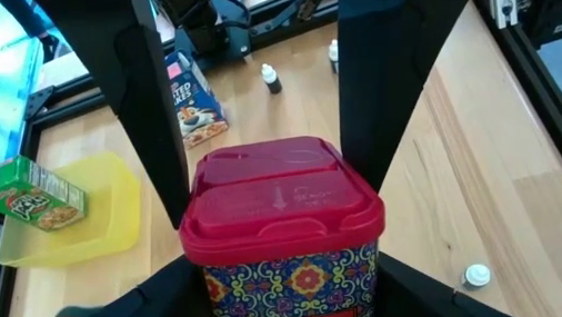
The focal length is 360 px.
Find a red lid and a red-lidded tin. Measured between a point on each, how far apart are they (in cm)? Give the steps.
Red lid: at (283, 204), depth ~ 8.4 cm
Red-lidded tin: at (281, 230), depth ~ 7.8 cm
Offset across the image ~ 0.6 cm
Depth offset = 8.4 - 7.8 = 0.6 cm
Straight-line distance = sqrt(offset across the image**2 + depth offset**2) = sqrt(0.6**2 + 0.6**2) = 0.8 cm
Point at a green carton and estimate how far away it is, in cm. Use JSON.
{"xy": [21, 189], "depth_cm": 45.7}
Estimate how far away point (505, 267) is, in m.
0.334
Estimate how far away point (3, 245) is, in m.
0.487
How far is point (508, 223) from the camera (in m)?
0.347
